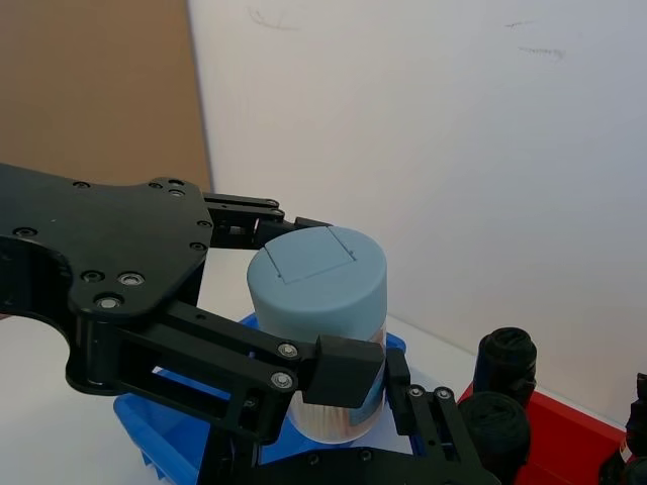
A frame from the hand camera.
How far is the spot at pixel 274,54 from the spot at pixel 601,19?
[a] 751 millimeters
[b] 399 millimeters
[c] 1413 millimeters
[b]

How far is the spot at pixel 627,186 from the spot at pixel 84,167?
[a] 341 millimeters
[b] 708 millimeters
[b]

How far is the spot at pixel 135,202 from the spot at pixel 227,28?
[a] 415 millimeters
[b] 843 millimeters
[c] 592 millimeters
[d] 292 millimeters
[c]

